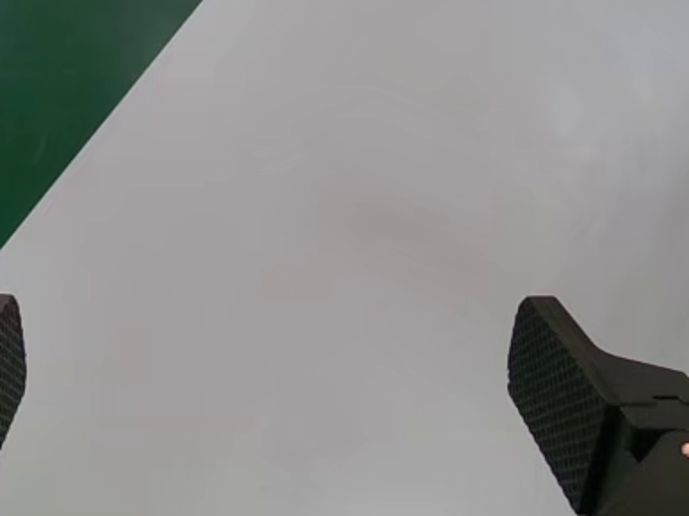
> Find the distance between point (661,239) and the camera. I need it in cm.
It's about 49.0 centimeters away.
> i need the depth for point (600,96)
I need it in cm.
About 52.6 centimeters.
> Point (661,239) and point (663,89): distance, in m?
approx 0.108 meters
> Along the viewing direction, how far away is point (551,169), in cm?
50.1 centimeters or so.
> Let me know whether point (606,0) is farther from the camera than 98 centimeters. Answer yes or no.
No.
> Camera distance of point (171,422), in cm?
Maybe 40.6 centimeters.
